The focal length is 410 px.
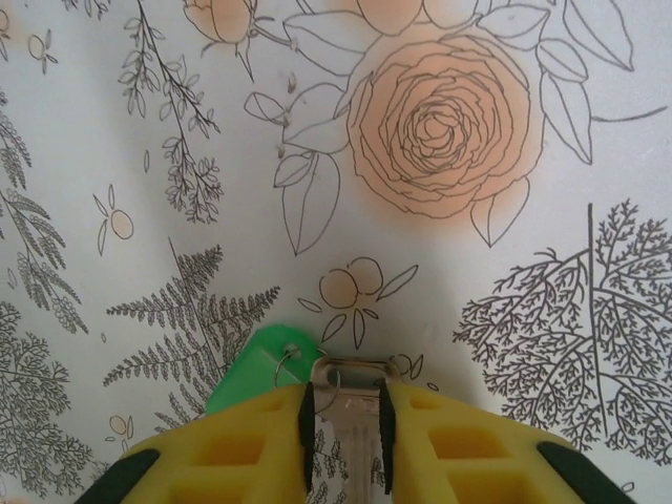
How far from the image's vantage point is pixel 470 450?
73 mm

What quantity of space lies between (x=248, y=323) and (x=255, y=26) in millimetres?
75

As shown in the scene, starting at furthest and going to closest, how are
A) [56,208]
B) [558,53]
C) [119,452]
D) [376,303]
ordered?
[119,452]
[56,208]
[376,303]
[558,53]

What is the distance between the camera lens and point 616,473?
0.311 ft

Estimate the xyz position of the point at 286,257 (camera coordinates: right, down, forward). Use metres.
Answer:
(-0.014, 0.001, 0.105)

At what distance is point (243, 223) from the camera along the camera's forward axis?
0.11 meters

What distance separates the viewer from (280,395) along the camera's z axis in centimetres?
8.4

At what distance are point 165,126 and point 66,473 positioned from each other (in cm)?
14.3

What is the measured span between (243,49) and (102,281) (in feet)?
0.27

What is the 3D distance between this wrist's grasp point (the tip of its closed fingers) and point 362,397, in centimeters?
1.4

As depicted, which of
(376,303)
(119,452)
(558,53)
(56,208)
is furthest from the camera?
(119,452)

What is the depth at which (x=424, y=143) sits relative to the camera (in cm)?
8.8

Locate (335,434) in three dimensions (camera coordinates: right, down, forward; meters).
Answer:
(-0.001, 0.051, 0.115)

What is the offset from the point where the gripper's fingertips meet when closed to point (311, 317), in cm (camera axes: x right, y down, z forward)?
(-0.9, -1.7, 1.4)

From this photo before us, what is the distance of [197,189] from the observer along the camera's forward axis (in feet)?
0.35

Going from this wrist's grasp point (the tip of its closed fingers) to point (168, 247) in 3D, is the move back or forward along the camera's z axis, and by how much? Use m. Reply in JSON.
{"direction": "forward", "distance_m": 0.021}

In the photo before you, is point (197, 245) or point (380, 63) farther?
point (197, 245)

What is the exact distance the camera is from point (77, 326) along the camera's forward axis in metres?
0.13

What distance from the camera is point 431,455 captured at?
0.205 feet

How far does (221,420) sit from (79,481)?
128 mm

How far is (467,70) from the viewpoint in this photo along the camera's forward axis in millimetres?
82

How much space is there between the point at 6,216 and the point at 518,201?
0.498 feet

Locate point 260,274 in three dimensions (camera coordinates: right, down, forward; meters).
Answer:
(-0.021, 0.006, 0.109)

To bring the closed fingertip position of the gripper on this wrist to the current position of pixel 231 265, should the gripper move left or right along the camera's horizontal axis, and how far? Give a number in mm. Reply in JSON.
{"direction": "left", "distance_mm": 31}

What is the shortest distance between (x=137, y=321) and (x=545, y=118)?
0.12 metres

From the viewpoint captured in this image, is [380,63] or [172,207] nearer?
[380,63]

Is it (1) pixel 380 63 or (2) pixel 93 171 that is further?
(2) pixel 93 171
